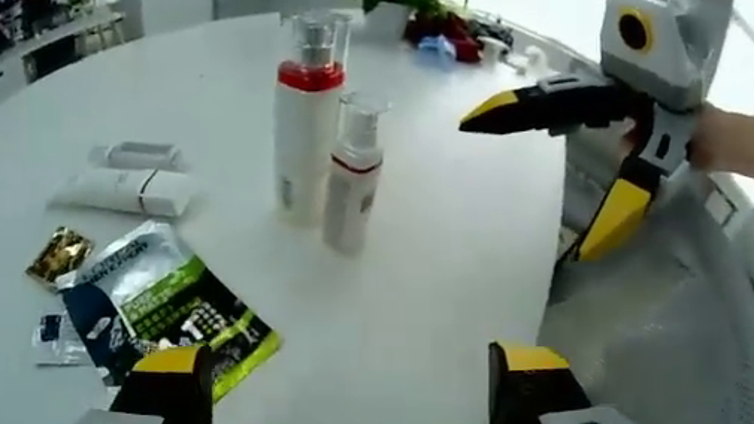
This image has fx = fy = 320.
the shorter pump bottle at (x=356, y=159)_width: 3 cm
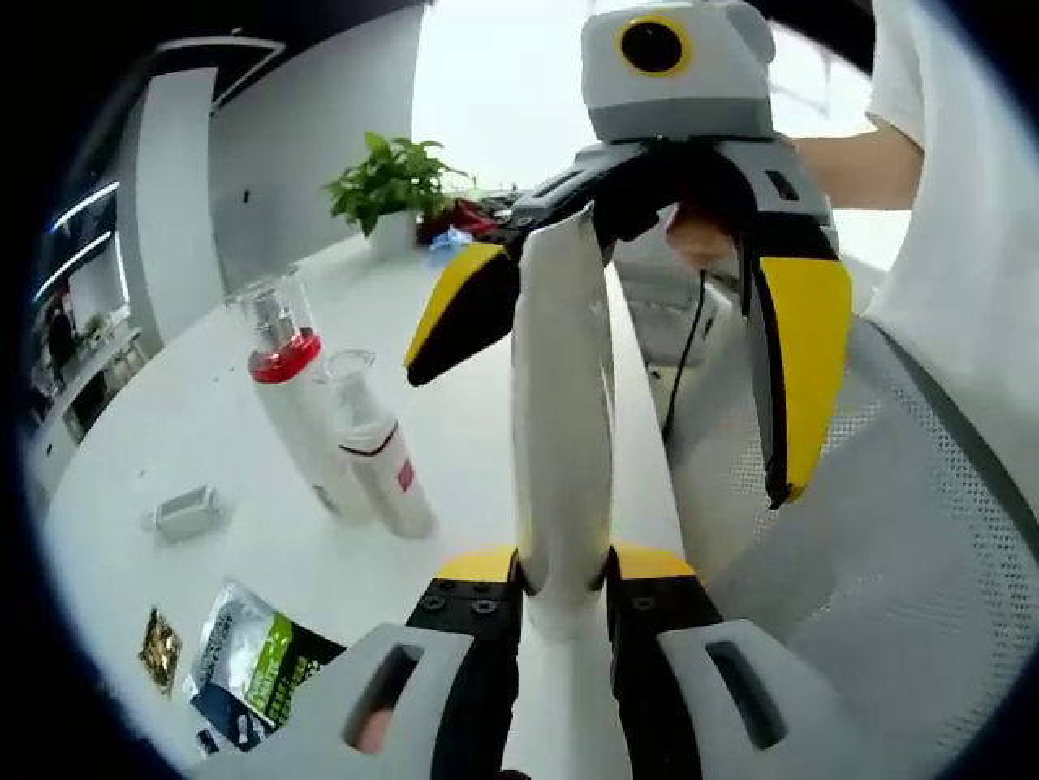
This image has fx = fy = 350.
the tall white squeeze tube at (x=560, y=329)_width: 2 cm
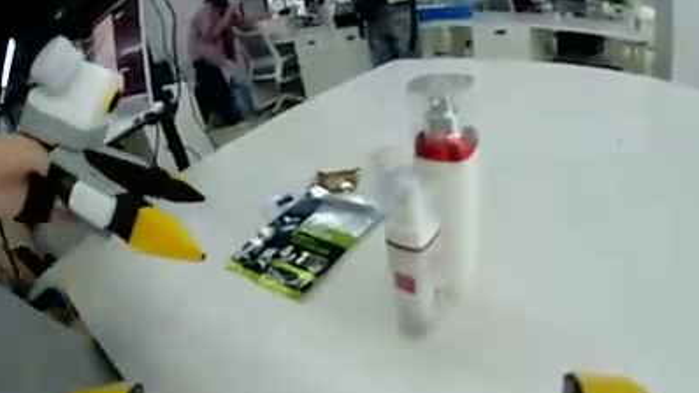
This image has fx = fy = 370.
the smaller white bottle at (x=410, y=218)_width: 3 cm
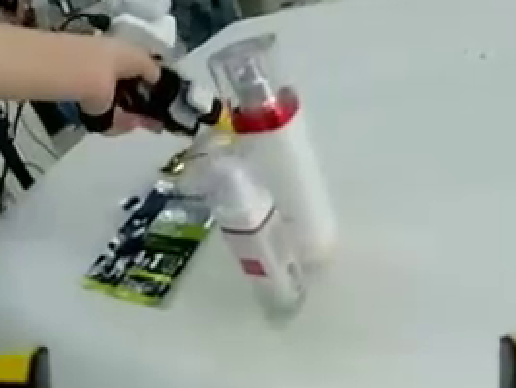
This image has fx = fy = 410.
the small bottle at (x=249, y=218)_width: 4 cm
